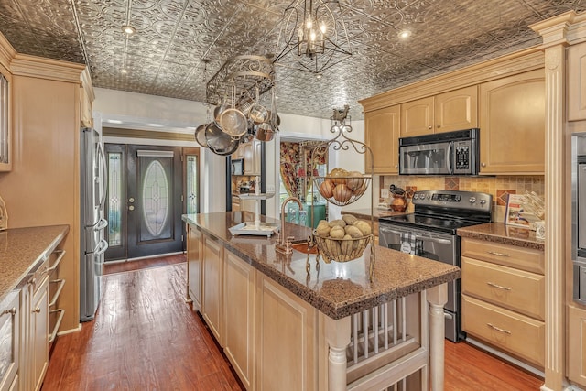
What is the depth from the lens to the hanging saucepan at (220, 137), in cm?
296.9
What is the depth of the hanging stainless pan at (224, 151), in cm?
299.2
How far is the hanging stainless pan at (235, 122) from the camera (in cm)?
235.7
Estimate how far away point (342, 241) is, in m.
1.212
